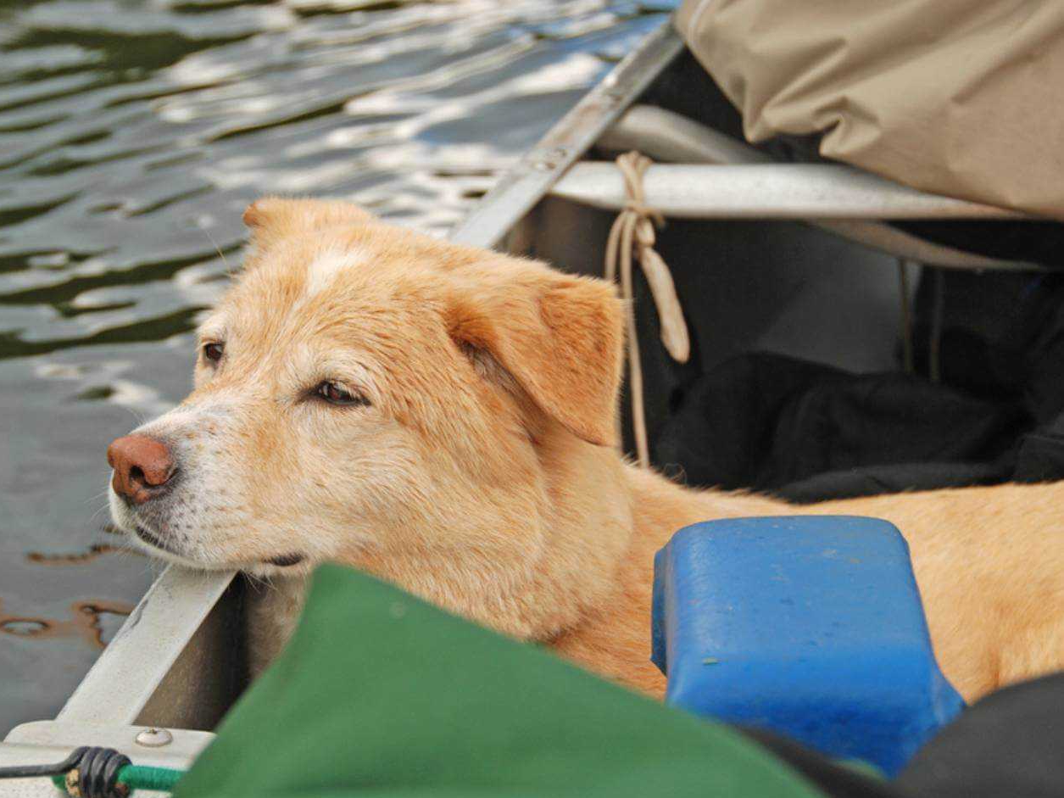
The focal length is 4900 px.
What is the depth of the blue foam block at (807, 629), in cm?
181.2
